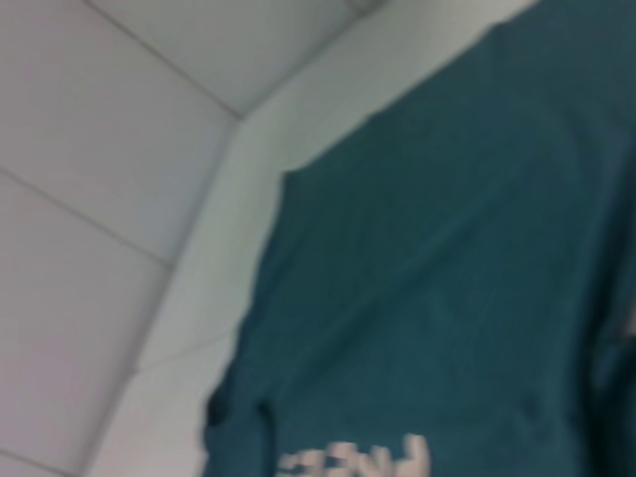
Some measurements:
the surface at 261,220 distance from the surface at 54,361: 419 millimetres.
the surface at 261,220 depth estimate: 940 millimetres.
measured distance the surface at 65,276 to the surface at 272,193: 394 millimetres.
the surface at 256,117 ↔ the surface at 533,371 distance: 1018 millimetres.
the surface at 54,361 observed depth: 997 millimetres.
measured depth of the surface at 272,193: 968 millimetres.
